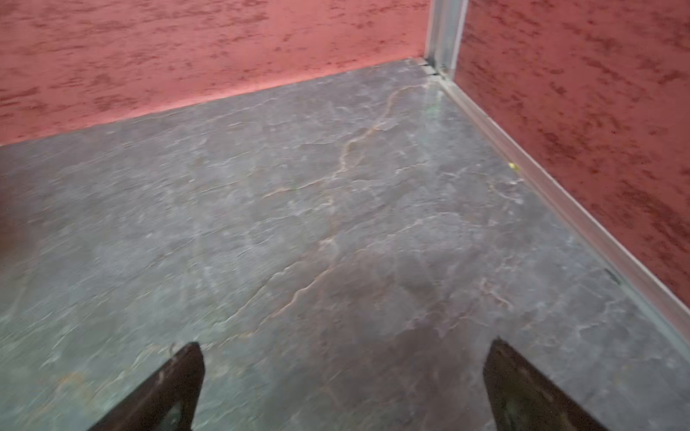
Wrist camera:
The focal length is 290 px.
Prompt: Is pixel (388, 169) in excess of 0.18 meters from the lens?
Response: yes

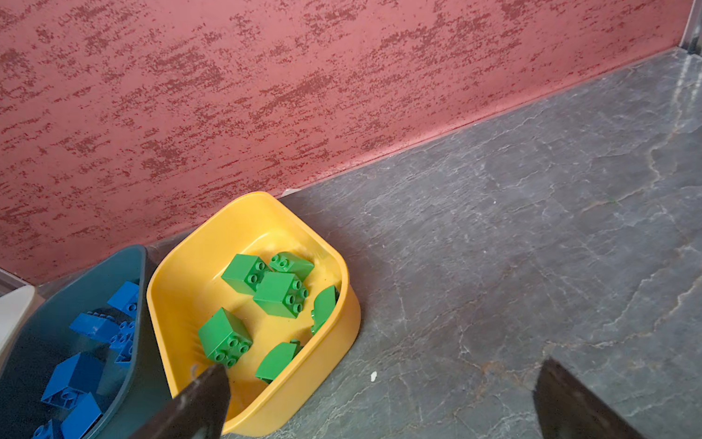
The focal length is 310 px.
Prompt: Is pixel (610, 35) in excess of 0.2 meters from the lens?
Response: yes

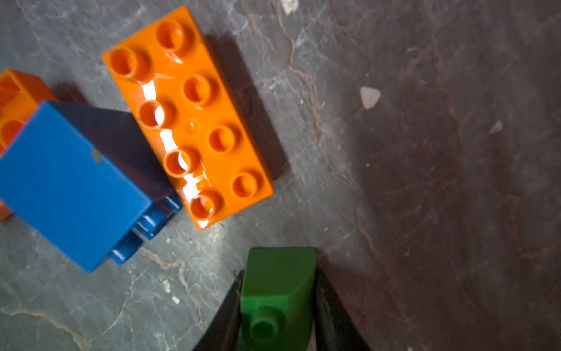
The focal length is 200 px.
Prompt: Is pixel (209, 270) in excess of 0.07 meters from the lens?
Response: yes

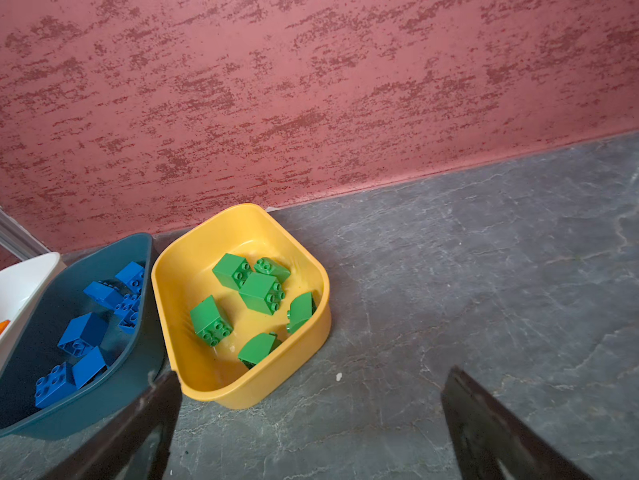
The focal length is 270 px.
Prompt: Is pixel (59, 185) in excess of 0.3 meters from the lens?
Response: yes

